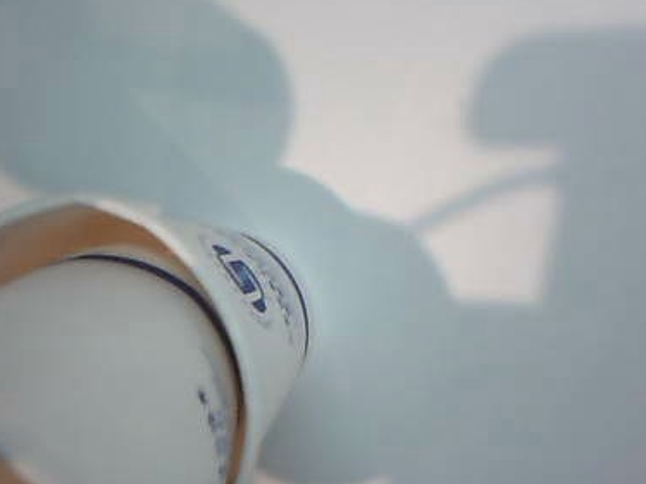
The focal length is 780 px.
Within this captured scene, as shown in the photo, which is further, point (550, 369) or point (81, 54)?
point (81, 54)

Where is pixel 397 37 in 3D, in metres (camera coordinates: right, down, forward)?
(0.020, -0.056, 0.216)

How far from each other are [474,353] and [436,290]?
0.020 metres

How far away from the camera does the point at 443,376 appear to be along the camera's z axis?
21.9cm

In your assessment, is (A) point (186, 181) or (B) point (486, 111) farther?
(A) point (186, 181)

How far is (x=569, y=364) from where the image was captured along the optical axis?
0.211 metres

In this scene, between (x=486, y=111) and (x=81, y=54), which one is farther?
(x=81, y=54)

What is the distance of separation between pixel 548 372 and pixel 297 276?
7.2 centimetres

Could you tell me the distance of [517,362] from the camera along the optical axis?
214 mm

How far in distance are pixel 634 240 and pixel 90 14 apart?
0.551ft

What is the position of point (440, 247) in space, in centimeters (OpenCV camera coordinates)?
(3.2, 0.1, 21.7)

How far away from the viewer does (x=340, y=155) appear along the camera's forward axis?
222mm

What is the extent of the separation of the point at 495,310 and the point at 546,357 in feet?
0.057

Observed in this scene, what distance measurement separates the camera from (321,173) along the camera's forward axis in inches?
8.78

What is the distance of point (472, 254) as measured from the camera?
0.215m

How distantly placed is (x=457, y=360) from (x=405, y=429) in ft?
0.080

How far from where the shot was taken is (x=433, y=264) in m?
0.217

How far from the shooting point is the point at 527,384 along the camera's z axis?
214mm

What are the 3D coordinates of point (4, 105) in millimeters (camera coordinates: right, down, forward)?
(-103, -44, 245)

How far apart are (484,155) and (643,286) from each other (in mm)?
51

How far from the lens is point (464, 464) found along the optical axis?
0.219 meters
